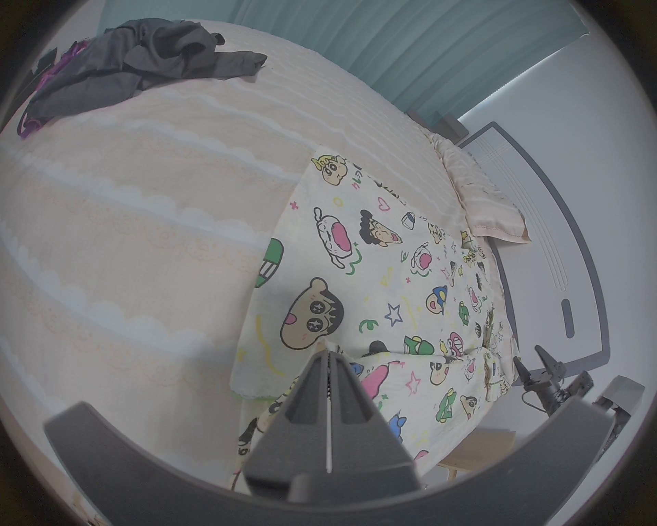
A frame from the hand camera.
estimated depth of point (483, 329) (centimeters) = 28.4
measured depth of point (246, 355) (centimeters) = 8.8
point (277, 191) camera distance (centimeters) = 14.3
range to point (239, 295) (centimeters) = 10.2
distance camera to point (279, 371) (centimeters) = 9.2
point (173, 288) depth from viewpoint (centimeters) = 8.3
